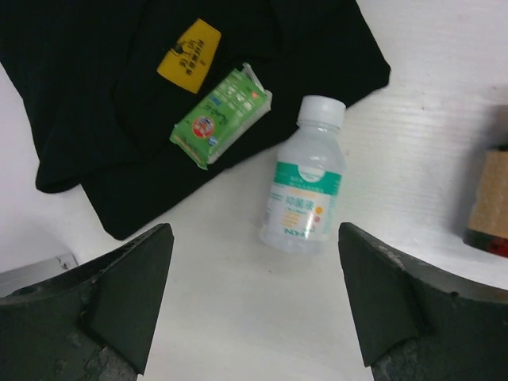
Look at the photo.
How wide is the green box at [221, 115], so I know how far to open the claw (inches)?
Edge to edge, the green box at [221, 115] spans 1.4 in.
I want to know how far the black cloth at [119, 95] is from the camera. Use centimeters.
From where the picture was taken, the black cloth at [119, 95] is about 22.2 cm away.
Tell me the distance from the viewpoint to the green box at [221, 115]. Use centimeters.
The camera sees the green box at [221, 115] at a depth of 20.3 cm.
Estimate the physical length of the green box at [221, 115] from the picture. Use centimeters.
The overall length of the green box at [221, 115] works out to 6.9 cm.
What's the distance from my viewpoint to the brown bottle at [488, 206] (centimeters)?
The brown bottle at [488, 206] has a depth from the camera of 18.0 cm.
